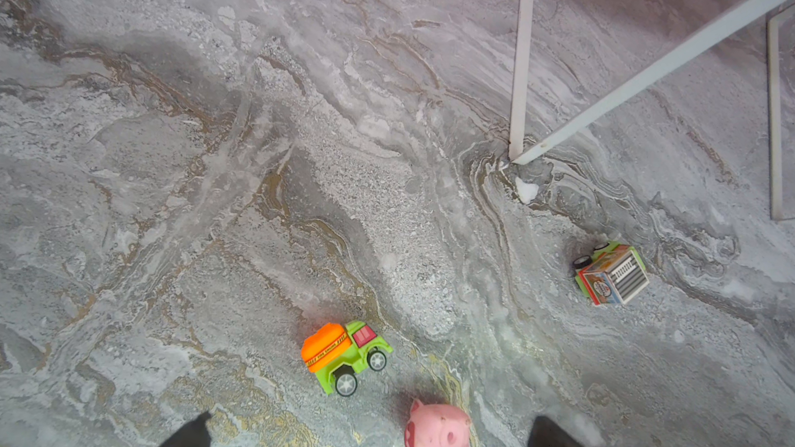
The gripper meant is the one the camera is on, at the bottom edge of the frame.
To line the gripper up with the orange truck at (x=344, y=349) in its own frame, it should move 14 millimeters left and 52 millimeters down.
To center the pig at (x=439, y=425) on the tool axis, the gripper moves 43 millimeters right and 93 millimeters down.
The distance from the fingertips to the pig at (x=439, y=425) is 124 millimeters.
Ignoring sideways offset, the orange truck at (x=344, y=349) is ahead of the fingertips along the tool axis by 88 millimeters.
